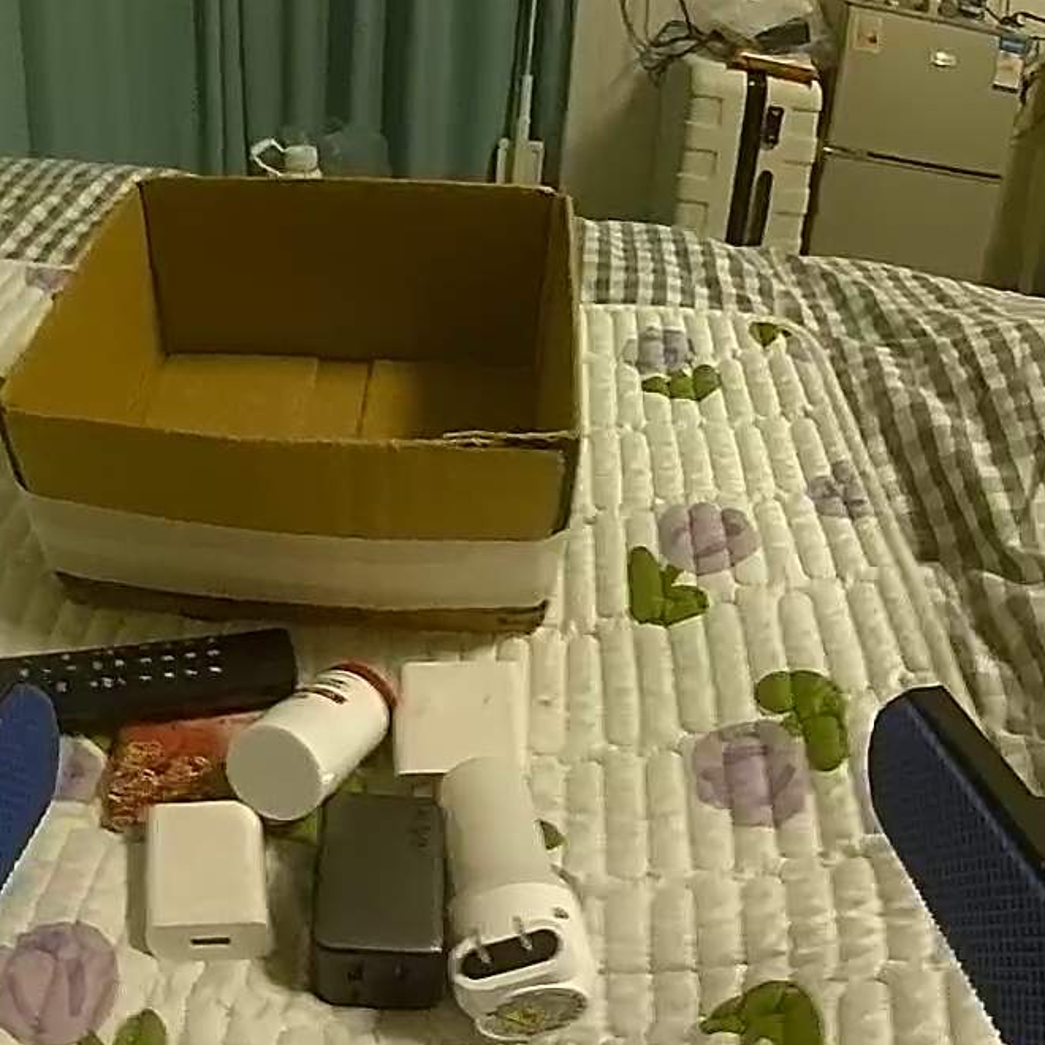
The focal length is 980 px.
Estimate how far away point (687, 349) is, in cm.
56.3
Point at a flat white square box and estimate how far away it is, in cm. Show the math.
Location: (459, 716)
Edge pixels: (393, 716), (528, 716)
Span in the image = 528 − 393 = 135 px
Actual span ≈ 5.0 cm
Distance = focal length × actual span / span in the image = 980 × 5.0 / 135 = 36.3 cm
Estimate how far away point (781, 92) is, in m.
1.729
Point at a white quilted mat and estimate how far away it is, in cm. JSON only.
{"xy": [786, 922], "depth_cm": 26.4}
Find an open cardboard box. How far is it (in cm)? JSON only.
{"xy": [296, 502], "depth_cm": 34.7}
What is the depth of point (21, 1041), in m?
0.224
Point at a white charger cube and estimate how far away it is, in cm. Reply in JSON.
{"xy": [203, 879], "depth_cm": 27.9}
